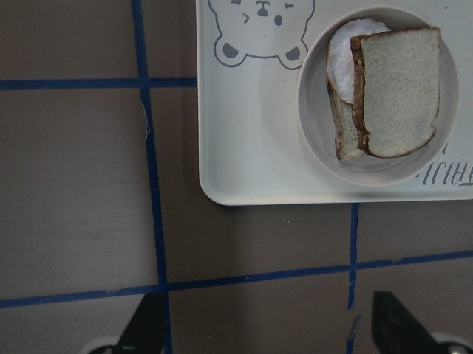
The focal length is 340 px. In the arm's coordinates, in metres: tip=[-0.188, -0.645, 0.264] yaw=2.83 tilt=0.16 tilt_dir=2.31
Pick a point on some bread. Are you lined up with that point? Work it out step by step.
Bread: pixel (396, 63)
Spot straight below the gripper: (218, 186)
Gap right in the picture ≈ 0.189 m
Gap up in the picture ≈ 0.138 m
Picture right, in the arm's axes = (cos(yaw), sin(yaw)) = (cos(2.83), sin(2.83)) = (-0.952, 0.307)
Picture up, in the arm's axes = (-sin(yaw), cos(yaw)) = (-0.307, -0.952)
Move = gap right × picture right + gap up × picture up = 0.189 × (-0.952, 0.307) + 0.138 × (-0.307, -0.952) = (-0.222, -0.073) m
New position = tip + move = (-0.188, -0.645) + (-0.222, -0.073) = (-0.410, -0.718) m
Length of the move = √((-0.222)² + (-0.073)²) = 0.234 m
Lined up (within 0.02 m)? 0.234 ≥ 0.02, so no
